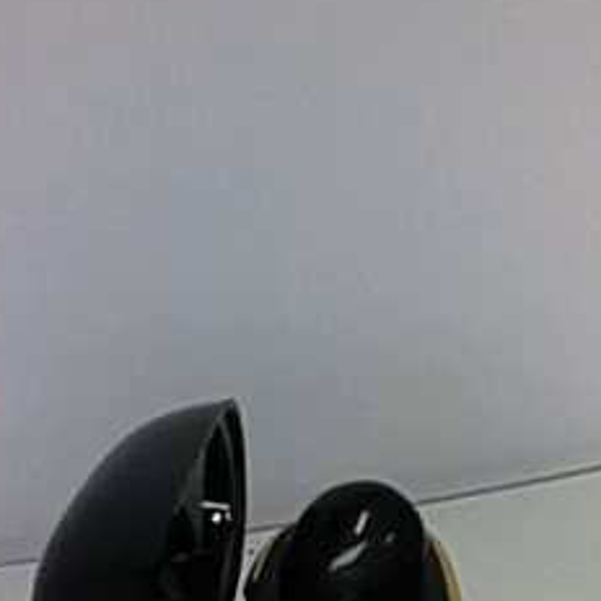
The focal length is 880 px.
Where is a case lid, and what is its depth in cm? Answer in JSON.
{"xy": [138, 571], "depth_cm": 8.5}
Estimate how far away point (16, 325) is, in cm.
55.9
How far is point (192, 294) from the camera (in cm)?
60.8
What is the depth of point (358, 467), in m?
0.736
